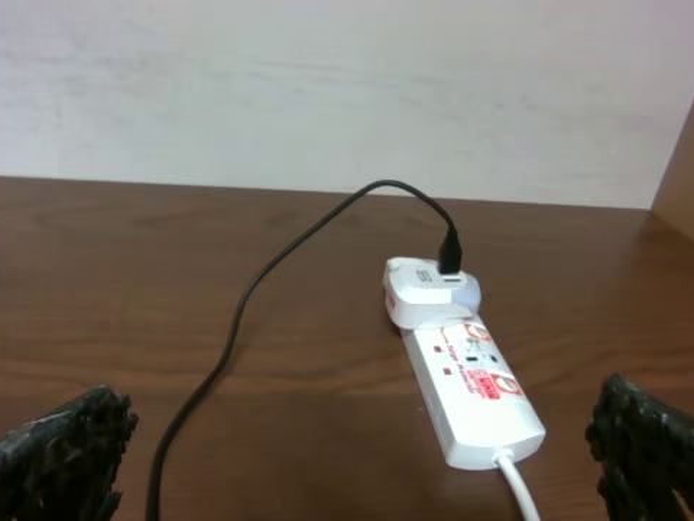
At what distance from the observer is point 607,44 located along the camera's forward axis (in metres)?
0.57

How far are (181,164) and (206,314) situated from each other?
0.28m

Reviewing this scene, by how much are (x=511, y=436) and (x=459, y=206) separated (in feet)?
1.32

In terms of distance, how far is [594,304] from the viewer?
45.7cm

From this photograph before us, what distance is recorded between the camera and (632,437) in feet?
0.27

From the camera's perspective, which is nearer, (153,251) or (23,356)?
(23,356)

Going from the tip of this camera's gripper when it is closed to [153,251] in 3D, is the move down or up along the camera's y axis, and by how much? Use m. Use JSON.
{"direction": "up", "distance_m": 0.044}

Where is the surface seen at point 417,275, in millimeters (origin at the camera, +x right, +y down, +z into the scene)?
(53, 11, 356)

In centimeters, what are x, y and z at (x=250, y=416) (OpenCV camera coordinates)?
(-6.2, 10.0, 30.1)

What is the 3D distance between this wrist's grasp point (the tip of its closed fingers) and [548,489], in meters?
0.24

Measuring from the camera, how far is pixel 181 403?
30.6cm

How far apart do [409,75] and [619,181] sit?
353 millimetres

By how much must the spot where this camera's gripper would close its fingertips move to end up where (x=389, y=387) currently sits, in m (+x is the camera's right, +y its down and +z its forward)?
(0.030, 0.056, 0.239)

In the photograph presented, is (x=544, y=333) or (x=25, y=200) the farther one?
(x=25, y=200)

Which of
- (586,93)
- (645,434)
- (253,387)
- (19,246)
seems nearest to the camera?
(645,434)

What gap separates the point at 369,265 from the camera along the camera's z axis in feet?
1.56

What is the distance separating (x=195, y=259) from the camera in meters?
0.46

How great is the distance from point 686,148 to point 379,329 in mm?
534

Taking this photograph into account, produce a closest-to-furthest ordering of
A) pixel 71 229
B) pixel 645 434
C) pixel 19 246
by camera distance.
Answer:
pixel 645 434 < pixel 19 246 < pixel 71 229

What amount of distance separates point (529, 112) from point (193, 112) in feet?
1.39

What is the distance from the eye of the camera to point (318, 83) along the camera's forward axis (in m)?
0.56

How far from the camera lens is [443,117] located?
59.6cm

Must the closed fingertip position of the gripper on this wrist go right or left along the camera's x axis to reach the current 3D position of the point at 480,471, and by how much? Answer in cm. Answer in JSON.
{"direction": "right", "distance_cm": 8.0}

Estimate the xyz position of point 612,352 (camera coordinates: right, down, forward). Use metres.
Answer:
(0.225, 0.078, 0.395)

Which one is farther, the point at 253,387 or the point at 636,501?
the point at 253,387

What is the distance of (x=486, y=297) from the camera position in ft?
1.47

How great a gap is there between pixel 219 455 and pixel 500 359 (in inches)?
7.89
